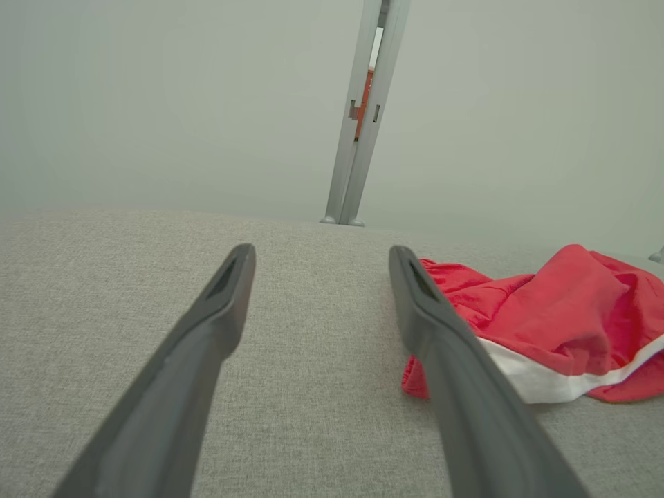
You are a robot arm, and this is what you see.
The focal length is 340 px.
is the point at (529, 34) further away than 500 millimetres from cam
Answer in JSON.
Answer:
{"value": true}
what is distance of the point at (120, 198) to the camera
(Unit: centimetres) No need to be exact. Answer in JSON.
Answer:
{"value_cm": 70}
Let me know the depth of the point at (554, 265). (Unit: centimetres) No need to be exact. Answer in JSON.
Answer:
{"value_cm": 32}
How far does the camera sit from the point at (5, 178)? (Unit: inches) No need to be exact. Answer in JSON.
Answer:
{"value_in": 25}
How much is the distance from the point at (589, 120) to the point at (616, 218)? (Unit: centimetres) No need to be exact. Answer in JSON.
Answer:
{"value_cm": 32}
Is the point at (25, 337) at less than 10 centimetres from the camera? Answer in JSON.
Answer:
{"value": false}
